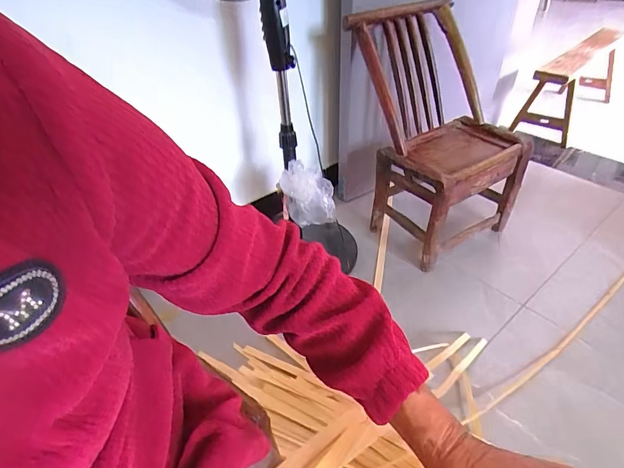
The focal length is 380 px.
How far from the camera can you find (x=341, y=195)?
1472 mm

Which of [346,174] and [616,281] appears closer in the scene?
[616,281]

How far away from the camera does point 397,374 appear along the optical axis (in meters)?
0.302

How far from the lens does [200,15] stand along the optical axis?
0.940m

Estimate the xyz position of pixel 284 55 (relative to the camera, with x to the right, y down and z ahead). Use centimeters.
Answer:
(-6.8, -44.0, 95.4)

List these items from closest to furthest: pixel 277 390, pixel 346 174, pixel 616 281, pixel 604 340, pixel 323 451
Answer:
pixel 323 451, pixel 277 390, pixel 604 340, pixel 616 281, pixel 346 174

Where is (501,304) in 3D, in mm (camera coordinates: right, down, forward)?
(498, 185, 1001)

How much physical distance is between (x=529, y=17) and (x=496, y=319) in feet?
4.614

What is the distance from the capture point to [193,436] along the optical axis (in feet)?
1.080

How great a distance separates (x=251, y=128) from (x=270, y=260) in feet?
3.109

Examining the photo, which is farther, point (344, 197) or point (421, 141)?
point (344, 197)

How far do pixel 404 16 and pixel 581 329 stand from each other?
101.2 centimetres

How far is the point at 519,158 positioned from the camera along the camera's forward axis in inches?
43.02

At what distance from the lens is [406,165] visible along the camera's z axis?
3.439 ft

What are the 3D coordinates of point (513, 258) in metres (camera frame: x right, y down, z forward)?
(0.648, 0.081, 1.226)

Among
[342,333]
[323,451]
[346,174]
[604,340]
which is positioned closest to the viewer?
[342,333]

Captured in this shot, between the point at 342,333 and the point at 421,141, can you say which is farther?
the point at 421,141

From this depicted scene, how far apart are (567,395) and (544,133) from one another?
1.285m

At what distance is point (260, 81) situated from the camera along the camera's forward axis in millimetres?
995

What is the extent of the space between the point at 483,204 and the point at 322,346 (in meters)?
1.141

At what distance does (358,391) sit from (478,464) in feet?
0.316

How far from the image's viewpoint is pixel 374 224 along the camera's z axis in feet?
4.193

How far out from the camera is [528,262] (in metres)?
1.237
